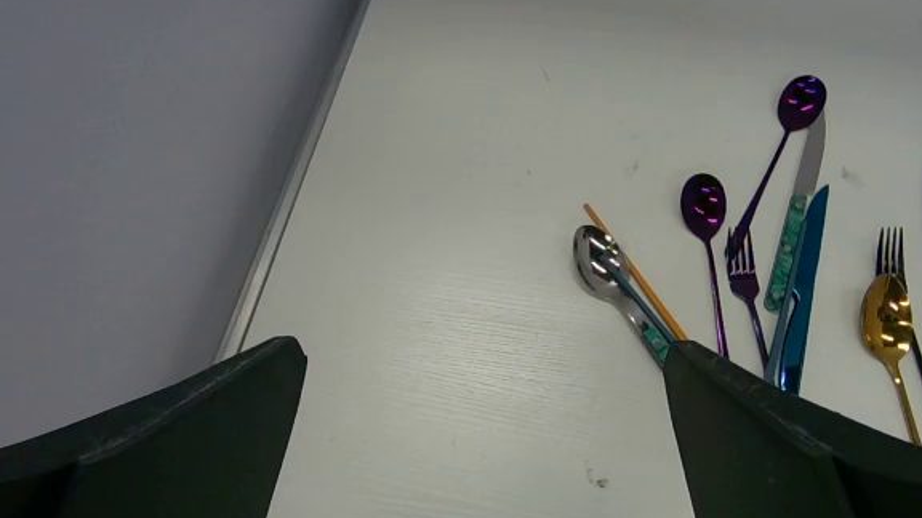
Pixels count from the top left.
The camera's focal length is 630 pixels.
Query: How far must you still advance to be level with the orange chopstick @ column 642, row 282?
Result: 23.8 cm
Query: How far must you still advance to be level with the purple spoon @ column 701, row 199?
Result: 29.7 cm
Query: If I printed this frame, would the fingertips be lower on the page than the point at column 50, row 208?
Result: yes
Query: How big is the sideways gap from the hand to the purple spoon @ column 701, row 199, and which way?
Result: right: 16.5 cm
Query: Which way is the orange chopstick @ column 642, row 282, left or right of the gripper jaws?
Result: right
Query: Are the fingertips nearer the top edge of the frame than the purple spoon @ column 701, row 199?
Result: no
